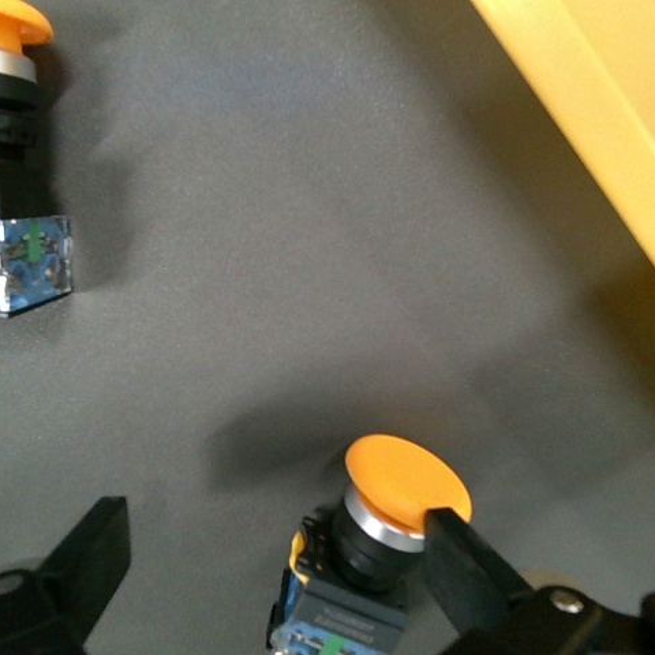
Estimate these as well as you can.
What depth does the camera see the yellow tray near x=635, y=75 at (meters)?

It's 0.141 m away.

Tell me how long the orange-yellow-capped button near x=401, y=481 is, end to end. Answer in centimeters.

Probably 4.0 cm.

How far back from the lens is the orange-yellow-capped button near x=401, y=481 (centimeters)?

Maybe 15.5 cm.

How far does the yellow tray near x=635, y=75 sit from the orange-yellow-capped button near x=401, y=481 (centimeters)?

About 12.9 cm apart.

